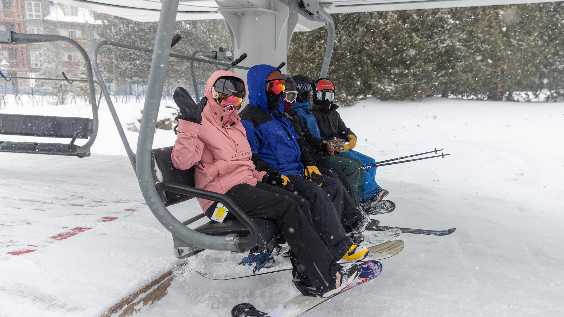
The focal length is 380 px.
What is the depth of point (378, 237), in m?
2.96
